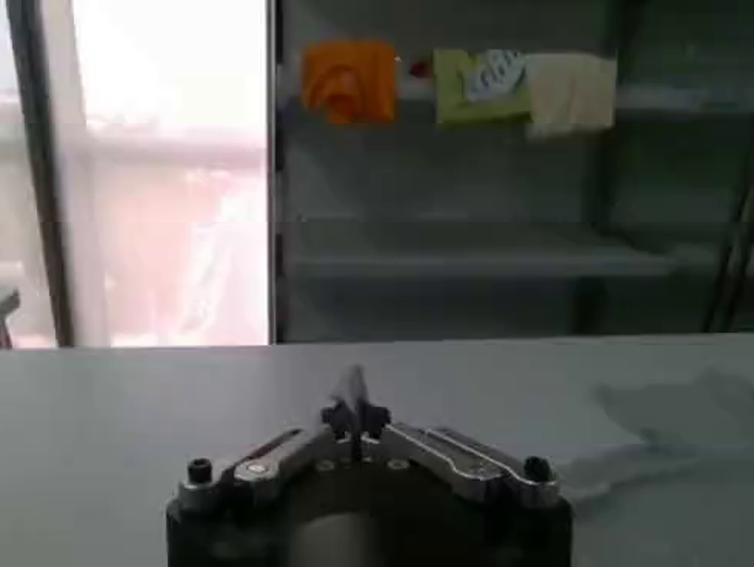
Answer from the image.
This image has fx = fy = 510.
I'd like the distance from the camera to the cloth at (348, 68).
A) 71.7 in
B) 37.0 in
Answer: B
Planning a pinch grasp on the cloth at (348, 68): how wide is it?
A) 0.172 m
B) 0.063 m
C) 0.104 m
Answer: A
